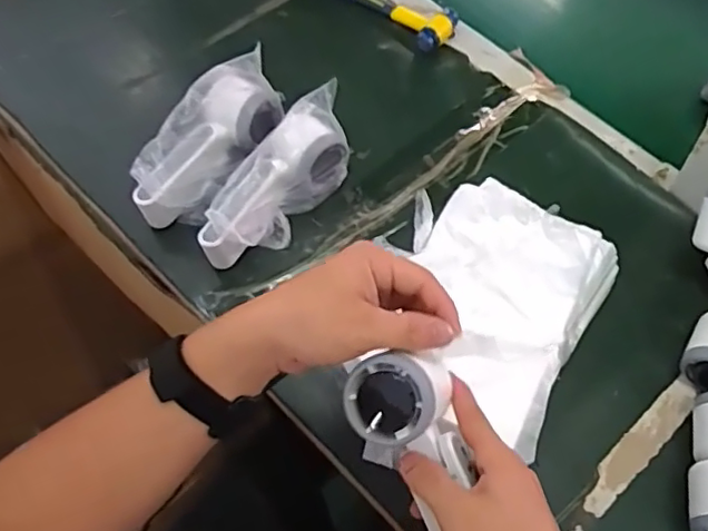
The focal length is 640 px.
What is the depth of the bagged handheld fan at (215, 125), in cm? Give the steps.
Endpoints: (260, 45), (135, 205)
Physical size: about 18.7 cm
Size in the image = sqrt((260 - 135)^2 + (205 - 45)^2) = 203 px
Depth = focal length * physical size / size in the image = 640 * 18.7 / 203 = 59.0 cm
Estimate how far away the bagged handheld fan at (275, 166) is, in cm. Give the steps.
Endpoints: (336, 88), (198, 244)
Physical size: about 19.0 cm
Size in the image = sqrt((336 - 198)^2 + (244 - 88)^2) = 208 px
Depth = focal length * physical size / size in the image = 640 * 19.0 / 208 = 58.5 cm
